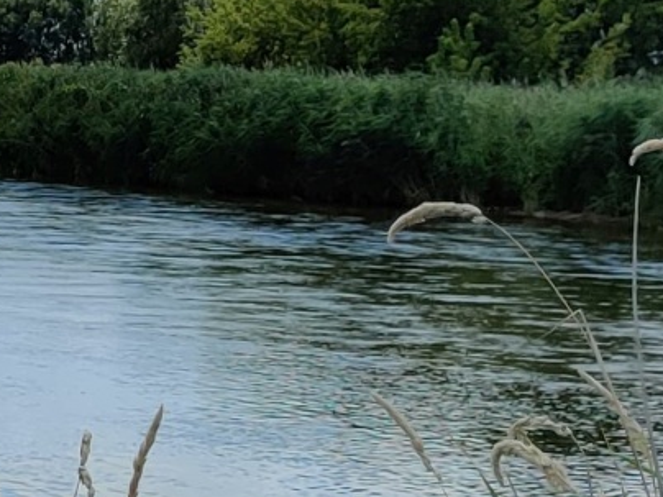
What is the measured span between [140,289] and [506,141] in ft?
33.9

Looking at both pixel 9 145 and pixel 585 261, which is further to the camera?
pixel 9 145

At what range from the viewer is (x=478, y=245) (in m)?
19.1

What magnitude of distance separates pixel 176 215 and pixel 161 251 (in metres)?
5.04

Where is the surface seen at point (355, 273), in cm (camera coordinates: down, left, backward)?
(20, -20, -1560)

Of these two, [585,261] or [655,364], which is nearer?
[655,364]

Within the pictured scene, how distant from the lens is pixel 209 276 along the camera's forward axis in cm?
1500

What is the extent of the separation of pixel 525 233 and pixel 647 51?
20.6 metres

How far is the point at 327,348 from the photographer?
11023 mm

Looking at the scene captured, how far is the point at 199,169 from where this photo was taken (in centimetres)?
2705

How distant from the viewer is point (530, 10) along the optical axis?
36834 millimetres

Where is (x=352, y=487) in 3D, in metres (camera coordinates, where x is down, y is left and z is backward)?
(0.90, -0.08, -7.08)

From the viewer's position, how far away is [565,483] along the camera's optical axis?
1967mm

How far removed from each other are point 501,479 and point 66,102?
2850 cm

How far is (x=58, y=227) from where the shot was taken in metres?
19.6

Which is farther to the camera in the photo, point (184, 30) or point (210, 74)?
point (184, 30)

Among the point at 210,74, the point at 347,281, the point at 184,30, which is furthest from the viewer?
the point at 184,30

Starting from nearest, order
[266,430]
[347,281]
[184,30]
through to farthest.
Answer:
[266,430] → [347,281] → [184,30]

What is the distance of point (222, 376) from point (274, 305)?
10.6 feet

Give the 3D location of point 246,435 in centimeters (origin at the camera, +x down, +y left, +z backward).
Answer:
(81, 37, -816)

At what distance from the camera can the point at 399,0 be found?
3431 cm

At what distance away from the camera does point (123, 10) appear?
66.1 meters

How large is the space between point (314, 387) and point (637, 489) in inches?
112
